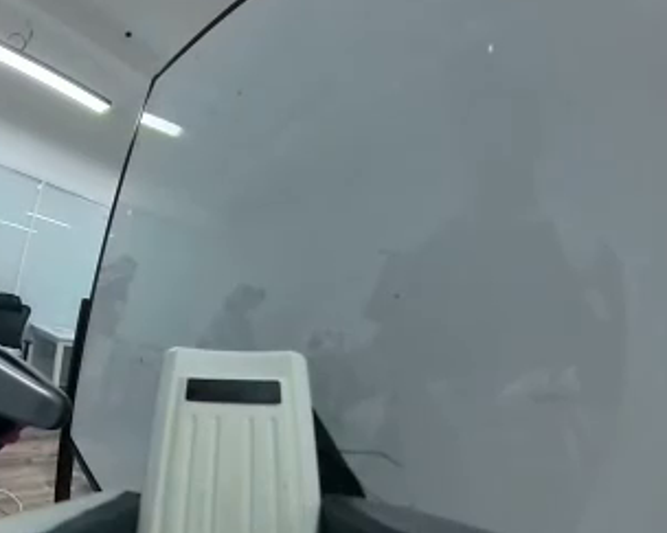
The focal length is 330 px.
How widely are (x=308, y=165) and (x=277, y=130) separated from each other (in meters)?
0.078

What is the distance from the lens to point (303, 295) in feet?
0.895

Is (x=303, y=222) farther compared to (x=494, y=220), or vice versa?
(x=303, y=222)

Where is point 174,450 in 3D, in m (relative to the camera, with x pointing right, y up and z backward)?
(-0.044, -0.053, -0.078)

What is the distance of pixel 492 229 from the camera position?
0.211 meters

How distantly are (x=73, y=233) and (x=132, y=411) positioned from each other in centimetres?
429.1

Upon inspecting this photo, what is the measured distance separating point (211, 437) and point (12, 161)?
4624 millimetres

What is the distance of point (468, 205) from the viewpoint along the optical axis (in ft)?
0.735

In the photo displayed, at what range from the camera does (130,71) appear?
130.29 inches

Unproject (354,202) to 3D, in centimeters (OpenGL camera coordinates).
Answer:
(1.7, 5.0, -27.4)

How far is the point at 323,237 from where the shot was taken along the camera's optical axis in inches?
11.00

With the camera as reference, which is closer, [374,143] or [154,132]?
[374,143]

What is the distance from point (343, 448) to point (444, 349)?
0.095m

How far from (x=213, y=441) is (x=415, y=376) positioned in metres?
0.152

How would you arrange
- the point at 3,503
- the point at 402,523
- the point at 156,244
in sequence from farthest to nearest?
1. the point at 3,503
2. the point at 156,244
3. the point at 402,523

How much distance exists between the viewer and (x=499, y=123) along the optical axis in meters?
0.227

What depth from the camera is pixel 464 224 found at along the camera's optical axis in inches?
8.73

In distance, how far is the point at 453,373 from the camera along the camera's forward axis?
195mm

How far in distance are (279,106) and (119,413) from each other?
48.0 cm

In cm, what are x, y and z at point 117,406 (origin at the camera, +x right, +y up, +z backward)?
(-32.5, -21.1, -40.3)

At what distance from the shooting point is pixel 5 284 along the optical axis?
261.4 cm

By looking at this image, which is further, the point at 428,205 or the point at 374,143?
the point at 374,143

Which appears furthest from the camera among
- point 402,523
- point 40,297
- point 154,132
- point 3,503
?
point 40,297
